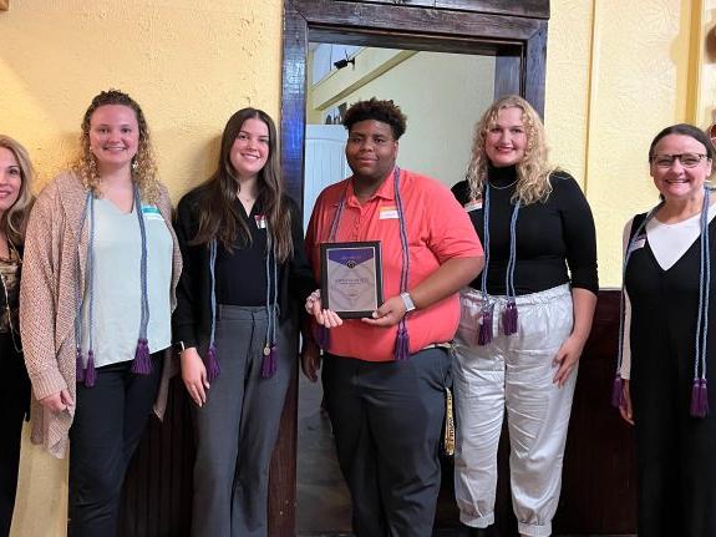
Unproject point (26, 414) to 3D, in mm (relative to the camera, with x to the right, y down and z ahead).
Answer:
(-1050, 462, 2020)

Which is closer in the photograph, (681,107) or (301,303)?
(301,303)

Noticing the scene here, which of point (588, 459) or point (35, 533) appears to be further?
point (588, 459)

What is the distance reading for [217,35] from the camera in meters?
2.32

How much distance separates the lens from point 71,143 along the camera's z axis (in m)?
2.22

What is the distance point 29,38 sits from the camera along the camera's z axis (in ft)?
7.14

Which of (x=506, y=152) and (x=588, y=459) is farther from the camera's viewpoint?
(x=588, y=459)

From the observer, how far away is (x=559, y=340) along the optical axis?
2187mm

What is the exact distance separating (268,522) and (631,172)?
2043 mm

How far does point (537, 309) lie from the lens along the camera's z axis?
7.07 ft

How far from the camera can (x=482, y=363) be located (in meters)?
2.21

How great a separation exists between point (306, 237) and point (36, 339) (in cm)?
92

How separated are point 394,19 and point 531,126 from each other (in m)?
0.69

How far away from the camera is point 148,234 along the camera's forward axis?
6.28 ft

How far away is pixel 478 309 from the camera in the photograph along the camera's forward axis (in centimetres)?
220

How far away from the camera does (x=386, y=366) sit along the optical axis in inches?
78.1

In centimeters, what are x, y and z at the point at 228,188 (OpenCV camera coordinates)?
(-41, -25, 203)

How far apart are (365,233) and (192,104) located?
841mm

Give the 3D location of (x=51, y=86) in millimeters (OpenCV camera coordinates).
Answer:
(-1054, -625, 2194)

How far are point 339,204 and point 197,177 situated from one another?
0.58 metres

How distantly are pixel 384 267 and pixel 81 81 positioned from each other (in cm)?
125
